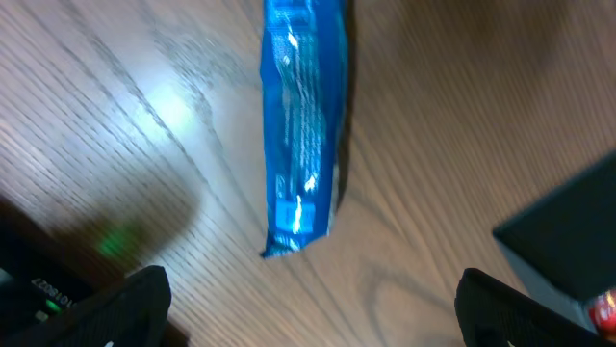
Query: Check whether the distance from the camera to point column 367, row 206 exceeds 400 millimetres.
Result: no
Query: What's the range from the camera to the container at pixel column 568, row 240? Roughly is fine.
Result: 22 centimetres
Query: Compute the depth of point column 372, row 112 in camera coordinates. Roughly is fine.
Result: 20 centimetres
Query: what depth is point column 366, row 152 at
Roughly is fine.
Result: 21 centimetres
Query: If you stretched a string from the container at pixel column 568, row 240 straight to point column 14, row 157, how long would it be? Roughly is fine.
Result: 38 centimetres
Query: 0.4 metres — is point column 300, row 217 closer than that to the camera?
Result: yes
